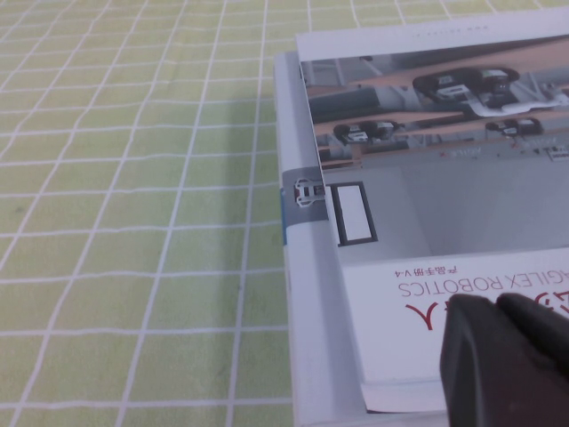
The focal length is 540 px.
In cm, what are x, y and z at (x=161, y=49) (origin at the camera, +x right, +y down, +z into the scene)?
(-12.4, -16.7, 53.8)

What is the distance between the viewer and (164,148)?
1.341 ft

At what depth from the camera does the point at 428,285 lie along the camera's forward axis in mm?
214

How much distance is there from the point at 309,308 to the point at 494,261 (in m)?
0.081

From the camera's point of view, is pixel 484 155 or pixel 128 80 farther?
pixel 128 80

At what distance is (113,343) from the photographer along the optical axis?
27.9 centimetres

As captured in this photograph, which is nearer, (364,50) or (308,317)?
(308,317)

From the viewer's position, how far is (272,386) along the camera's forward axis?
250 millimetres

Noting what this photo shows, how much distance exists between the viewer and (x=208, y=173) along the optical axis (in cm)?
38.2

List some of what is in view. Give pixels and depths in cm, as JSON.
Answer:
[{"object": "booklet", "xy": [427, 187], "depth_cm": 26.8}]

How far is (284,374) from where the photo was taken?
25.5 centimetres

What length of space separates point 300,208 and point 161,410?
0.111 meters

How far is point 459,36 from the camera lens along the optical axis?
372 mm

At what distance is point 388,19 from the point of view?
21.65 inches

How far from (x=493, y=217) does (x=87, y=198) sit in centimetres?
26.0

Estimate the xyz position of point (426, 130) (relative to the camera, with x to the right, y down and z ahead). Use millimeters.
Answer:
(77, -49, 299)

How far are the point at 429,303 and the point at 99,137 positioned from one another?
1.025ft

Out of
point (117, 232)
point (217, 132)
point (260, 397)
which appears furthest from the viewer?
point (217, 132)
